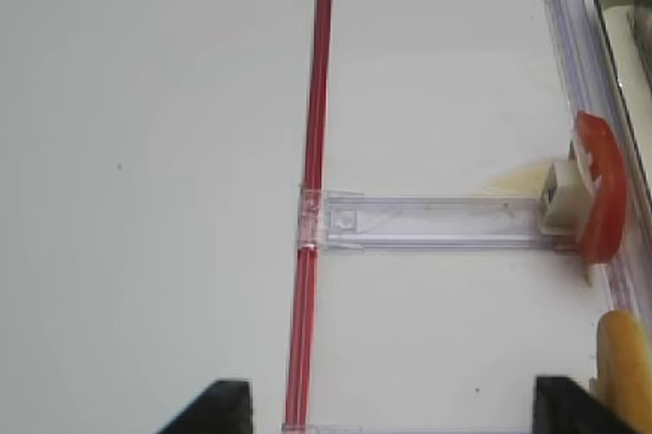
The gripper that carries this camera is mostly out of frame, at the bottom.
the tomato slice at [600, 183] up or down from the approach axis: down
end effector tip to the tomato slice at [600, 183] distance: 253 millimetres
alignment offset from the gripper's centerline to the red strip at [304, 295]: left by 42 millimetres, down by 82 millimetres
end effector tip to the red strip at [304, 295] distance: 256 millimetres
